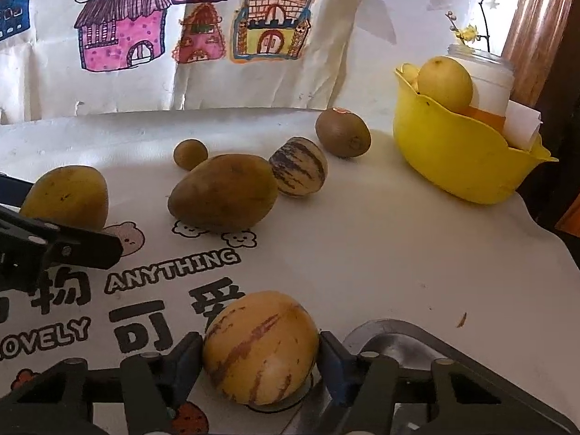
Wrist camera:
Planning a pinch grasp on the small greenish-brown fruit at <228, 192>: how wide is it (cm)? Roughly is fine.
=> 5
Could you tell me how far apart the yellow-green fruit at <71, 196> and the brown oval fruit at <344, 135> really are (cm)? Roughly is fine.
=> 26
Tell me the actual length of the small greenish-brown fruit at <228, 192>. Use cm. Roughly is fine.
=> 7
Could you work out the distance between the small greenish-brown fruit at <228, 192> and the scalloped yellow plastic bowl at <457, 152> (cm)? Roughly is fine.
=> 23
